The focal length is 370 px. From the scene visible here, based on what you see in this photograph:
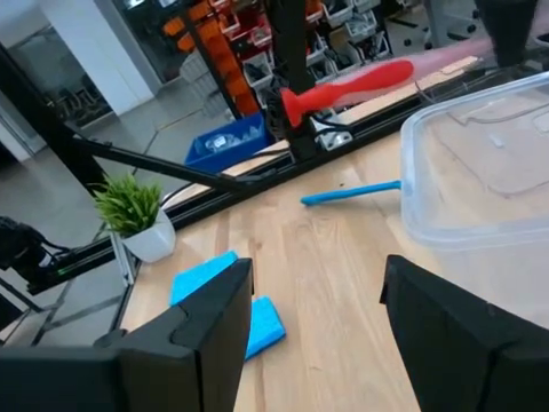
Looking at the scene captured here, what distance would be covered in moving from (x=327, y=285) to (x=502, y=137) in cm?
24.3

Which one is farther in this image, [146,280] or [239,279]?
[146,280]

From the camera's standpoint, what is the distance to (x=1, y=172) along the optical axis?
18.040ft

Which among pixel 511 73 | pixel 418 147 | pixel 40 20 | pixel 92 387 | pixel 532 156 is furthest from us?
pixel 40 20

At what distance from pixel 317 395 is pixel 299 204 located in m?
0.322

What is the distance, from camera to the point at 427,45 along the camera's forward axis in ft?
10.352

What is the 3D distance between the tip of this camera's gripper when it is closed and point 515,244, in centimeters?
15.4

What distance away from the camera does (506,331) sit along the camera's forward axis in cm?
6.2

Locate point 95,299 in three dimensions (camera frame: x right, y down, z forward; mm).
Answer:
(-1148, 598, 2374)

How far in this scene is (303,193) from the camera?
62.4 cm

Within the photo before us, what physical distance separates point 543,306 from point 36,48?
6390 mm

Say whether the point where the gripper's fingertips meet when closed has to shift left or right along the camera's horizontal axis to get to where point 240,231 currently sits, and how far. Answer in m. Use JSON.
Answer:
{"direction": "left", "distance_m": 0.068}

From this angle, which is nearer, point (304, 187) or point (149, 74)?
point (304, 187)

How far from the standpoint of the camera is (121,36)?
203.65 inches

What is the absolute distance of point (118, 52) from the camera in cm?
519.6

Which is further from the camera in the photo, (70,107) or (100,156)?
(70,107)

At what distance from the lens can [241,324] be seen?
0.089m

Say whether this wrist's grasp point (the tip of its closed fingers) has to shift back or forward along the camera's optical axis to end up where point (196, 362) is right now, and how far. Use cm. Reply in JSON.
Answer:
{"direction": "back", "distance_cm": 5.1}

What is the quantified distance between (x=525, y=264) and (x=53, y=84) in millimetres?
6400

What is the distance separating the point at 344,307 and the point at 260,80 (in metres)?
2.003

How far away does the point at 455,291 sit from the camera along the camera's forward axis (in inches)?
3.13

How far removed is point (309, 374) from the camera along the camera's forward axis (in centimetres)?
35.7

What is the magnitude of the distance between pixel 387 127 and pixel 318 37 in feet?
5.399

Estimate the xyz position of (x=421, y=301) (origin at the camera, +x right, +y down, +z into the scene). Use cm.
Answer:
(3.2, 2.1, 8.1)

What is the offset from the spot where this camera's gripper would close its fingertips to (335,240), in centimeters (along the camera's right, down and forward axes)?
(6.9, 2.7, 38.5)

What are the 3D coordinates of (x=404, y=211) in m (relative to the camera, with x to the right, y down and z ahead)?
(0.090, 0.004, 0.256)

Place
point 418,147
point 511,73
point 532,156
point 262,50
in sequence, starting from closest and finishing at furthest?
point 418,147 < point 532,156 < point 511,73 < point 262,50
